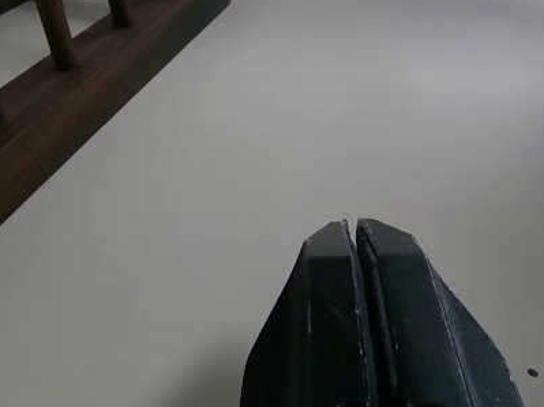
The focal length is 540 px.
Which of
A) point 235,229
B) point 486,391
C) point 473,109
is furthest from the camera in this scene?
point 473,109

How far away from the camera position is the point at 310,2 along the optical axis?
0.928ft

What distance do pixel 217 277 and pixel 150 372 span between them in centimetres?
3.1

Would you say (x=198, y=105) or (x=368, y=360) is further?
(x=198, y=105)

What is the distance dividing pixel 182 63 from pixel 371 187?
11.0 centimetres

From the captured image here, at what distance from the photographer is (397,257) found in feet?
0.253

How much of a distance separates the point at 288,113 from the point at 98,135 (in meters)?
0.069

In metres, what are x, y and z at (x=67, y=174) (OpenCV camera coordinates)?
(-0.066, -0.009, 0.178)

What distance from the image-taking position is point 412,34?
25.4 cm

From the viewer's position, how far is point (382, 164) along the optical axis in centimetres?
17.9

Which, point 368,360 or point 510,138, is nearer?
point 368,360

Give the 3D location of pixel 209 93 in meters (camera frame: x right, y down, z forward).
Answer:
(-0.025, -0.044, 0.215)

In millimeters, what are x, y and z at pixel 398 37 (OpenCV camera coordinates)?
(60, -79, 251)

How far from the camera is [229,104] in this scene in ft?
0.685

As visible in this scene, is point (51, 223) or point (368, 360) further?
point (51, 223)

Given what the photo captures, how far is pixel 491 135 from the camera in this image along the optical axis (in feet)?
0.629

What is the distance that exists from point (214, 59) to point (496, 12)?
15.5cm

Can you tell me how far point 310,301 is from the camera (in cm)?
7.1

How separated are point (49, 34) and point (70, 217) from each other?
0.068 m

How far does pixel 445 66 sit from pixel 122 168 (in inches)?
5.66

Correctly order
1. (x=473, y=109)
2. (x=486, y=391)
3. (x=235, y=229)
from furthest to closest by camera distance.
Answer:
(x=473, y=109)
(x=235, y=229)
(x=486, y=391)

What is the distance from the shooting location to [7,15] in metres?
0.273

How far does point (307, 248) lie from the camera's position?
84mm
